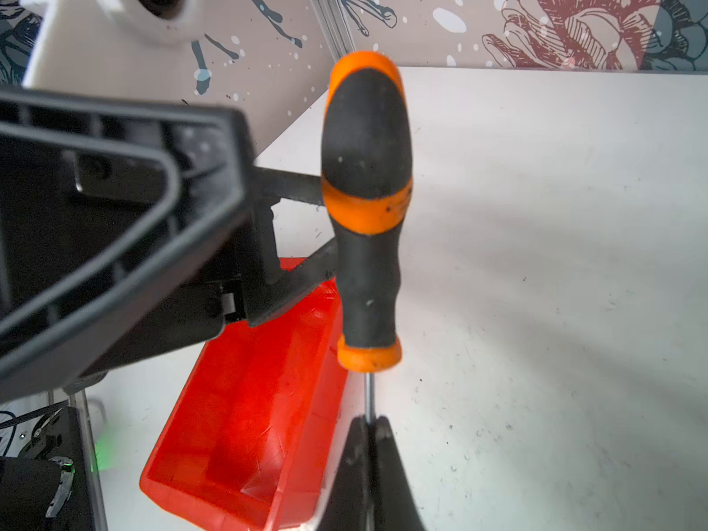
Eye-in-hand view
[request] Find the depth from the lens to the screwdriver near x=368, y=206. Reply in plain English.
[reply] Roughly 7.4 centimeters from the viewpoint.
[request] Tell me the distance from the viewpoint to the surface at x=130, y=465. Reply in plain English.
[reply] Maybe 32.7 centimeters.
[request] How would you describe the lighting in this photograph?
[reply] The scene is brightly and fairly evenly lit, with soft shadows on the white surface.
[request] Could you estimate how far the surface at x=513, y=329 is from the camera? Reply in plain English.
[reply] It's about 24.2 centimeters away.
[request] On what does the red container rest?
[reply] The red container rests on a white surface.
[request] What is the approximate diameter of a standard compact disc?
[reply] About 12 centimetres
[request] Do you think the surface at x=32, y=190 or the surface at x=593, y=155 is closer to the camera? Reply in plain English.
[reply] The surface at x=32, y=190, it seems.
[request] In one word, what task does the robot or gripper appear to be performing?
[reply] Grasping
